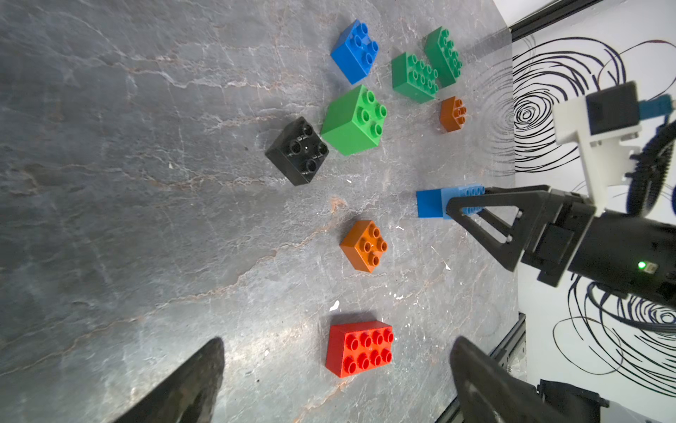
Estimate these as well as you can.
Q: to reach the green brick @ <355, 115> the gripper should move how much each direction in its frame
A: Approximately 0.014 meters right, 0.070 meters up and 0.120 meters forward.
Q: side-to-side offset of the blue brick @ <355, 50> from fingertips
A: Roughly 0.017 meters right for the blue brick @ <355, 50>.
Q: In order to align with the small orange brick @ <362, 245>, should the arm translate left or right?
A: Right, as far as I can tell.
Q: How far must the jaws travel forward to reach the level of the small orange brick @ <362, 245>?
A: Around 0.102 meters to go.
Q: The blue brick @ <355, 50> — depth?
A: Approximately 0.199 meters.
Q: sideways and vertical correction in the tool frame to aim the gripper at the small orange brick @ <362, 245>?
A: Aligning the claw with the small orange brick @ <362, 245> in the end effector's frame takes 0.023 meters right and 0.023 meters down.
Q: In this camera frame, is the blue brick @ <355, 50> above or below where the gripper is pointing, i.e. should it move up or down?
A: Looks like up.
